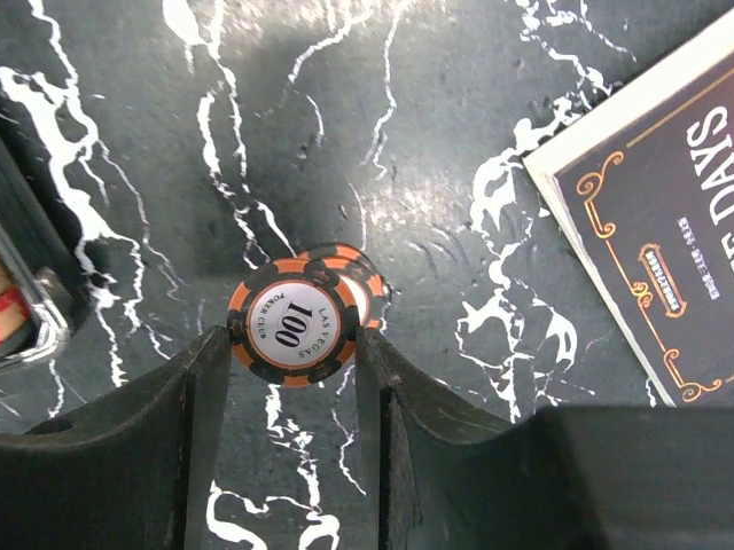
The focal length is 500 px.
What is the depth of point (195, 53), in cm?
16.2
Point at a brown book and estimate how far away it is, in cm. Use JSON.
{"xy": [668, 177], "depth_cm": 16.9}
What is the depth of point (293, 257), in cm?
19.2
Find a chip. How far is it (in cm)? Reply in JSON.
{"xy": [293, 312], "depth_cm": 14.2}
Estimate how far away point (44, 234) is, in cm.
16.3
